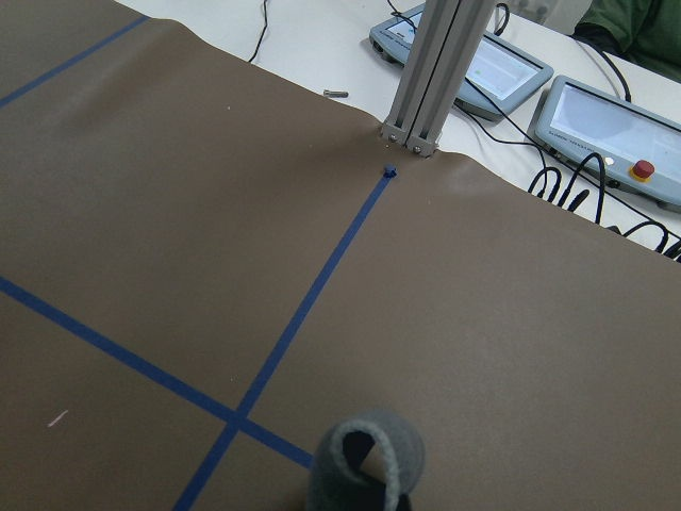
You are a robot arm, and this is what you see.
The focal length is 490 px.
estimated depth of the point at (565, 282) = 0.522 metres
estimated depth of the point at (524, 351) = 0.461 metres
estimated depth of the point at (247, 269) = 0.458 metres
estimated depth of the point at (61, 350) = 0.384 metres
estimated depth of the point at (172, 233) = 0.467 metres
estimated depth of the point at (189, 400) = 0.379 metres
